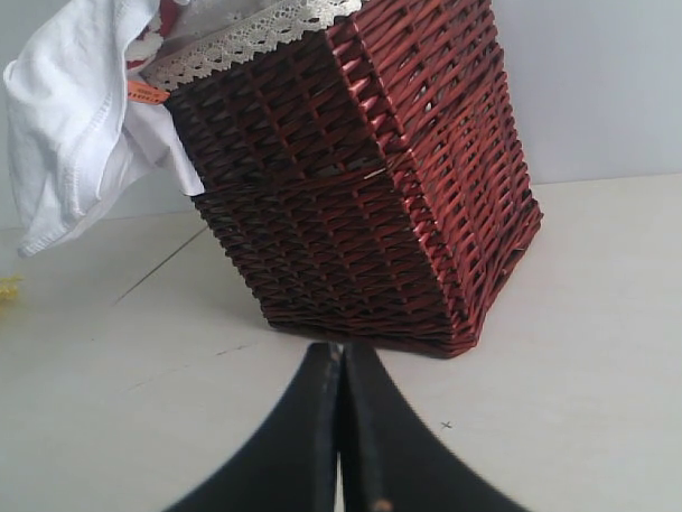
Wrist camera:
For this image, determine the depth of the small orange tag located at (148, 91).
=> about 47.5 centimetres
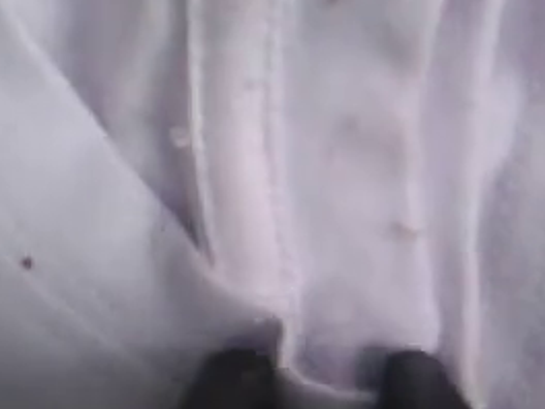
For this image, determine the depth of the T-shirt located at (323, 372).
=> about 10.8 centimetres
